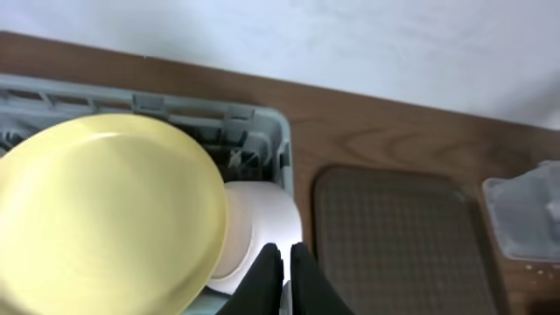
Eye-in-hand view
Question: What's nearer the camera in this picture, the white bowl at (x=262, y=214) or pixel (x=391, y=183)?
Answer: The white bowl at (x=262, y=214).

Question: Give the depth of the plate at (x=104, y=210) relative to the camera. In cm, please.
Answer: Roughly 23.2cm.

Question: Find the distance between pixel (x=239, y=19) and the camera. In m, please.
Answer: Roughly 0.373m.

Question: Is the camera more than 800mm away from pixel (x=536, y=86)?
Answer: Nope.

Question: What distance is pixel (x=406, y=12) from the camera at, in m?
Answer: Roughly 0.369m.

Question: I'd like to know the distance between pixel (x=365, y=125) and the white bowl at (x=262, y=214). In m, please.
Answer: Roughly 0.312m.

